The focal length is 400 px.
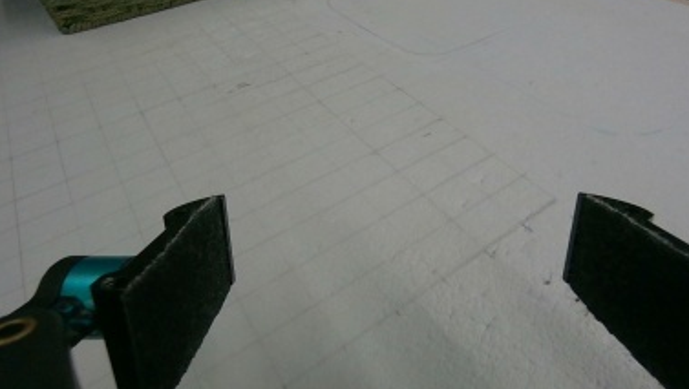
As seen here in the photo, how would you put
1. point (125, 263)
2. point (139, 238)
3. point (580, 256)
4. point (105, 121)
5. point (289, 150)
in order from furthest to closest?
1. point (105, 121)
2. point (289, 150)
3. point (139, 238)
4. point (580, 256)
5. point (125, 263)

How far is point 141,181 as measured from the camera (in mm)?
207

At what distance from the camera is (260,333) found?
14.6 cm

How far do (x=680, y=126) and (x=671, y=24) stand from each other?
137mm

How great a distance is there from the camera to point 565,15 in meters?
0.31

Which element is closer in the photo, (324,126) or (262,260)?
(262,260)

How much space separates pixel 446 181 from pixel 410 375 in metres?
0.10

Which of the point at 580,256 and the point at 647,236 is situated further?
the point at 580,256

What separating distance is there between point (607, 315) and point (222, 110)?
0.22 meters

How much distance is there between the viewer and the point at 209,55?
29.6 centimetres

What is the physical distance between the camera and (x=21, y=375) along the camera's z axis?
49 mm

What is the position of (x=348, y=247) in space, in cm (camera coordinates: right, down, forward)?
(0.2, 2.3, 17.0)

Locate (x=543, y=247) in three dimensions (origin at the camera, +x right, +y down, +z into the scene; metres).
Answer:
(0.084, 0.022, 0.164)

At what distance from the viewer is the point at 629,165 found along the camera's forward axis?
7.66 inches

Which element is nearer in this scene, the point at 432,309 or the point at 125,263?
the point at 125,263

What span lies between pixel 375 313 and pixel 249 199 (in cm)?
8.4

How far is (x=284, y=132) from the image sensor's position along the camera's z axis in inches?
8.96

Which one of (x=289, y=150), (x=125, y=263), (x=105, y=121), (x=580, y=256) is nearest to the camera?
(x=125, y=263)

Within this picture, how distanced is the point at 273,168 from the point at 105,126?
0.12 m

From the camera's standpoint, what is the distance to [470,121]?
8.86 inches

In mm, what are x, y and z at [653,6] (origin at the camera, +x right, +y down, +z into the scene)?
(251, -153, 315)

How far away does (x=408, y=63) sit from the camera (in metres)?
0.27
